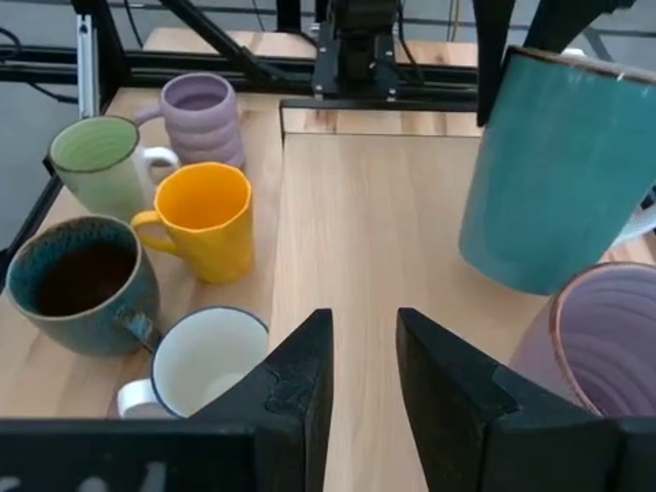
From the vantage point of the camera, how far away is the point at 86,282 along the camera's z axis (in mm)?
396

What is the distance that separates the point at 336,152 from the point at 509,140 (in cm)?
18.6

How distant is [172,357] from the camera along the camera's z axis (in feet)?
0.998

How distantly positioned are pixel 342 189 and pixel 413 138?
8.9 cm

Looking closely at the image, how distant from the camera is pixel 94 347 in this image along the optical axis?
0.351 m

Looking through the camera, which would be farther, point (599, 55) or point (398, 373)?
point (599, 55)

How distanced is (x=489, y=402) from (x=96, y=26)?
718 mm

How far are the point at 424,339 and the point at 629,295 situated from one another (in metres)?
0.154

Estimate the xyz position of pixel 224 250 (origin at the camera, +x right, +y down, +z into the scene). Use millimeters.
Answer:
(-97, 5, 416)

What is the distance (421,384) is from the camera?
8.6cm

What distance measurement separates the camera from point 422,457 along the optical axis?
88 millimetres

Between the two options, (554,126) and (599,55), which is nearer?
(554,126)

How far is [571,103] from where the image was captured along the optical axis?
0.179 metres

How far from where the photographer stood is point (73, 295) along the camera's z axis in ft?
1.275

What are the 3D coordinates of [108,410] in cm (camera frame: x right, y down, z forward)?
(-19.1, 14.3, 38.1)

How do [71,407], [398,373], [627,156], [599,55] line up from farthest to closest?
[599,55], [71,407], [398,373], [627,156]

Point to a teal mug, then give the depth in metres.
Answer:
(578,163), 0.190 metres

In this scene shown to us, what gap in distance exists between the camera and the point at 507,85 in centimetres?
20.6
